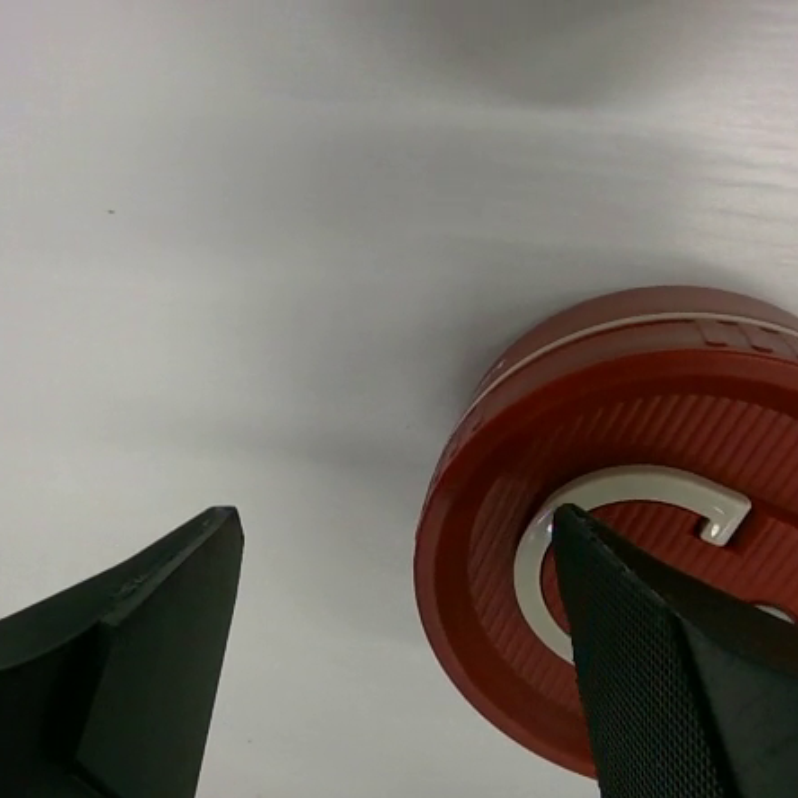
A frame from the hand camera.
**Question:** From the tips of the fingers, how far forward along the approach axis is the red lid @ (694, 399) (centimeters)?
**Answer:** 1.2 centimeters

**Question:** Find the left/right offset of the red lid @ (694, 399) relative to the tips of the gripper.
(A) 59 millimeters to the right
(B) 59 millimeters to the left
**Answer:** (A)

